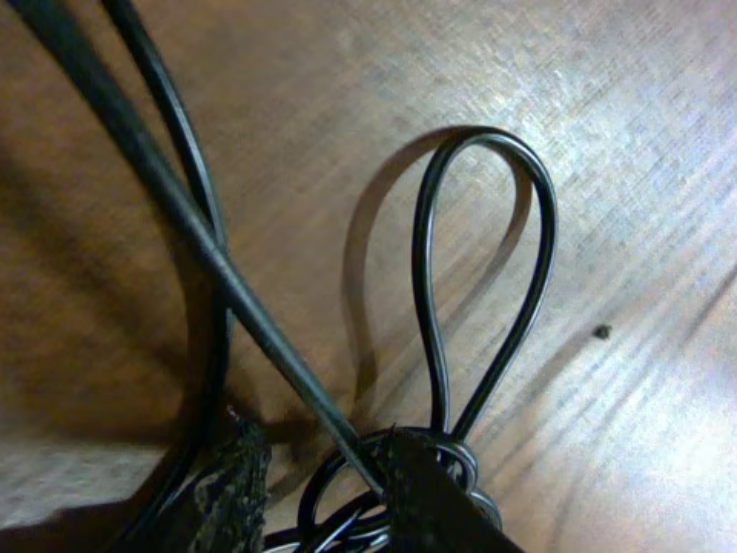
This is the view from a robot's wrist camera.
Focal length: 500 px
How far is the point at (611,132) from where the picture was taken in centimetres? Answer in JSON.
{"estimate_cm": 12.2}
Compare the point at (575,261) with the point at (189,66): which one is closer to the camera? Answer in JSON.
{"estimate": "point at (189,66)"}
From this vantage point, how far off is the point at (450,297) in centimetres? Answer in JSON.
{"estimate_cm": 11.1}
The point at (691,162) and the point at (134,289): which one is nearer to the camera? Answer in JSON.
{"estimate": "point at (134,289)"}
how far between the point at (450,297) and the point at (189,66)
Give it in centimetres. Answer in JSON.
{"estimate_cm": 6.9}
Find the distance between the point at (611,132) and the point at (134,289). Give it in centimetres. Answer in JSON.
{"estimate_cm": 11.1}
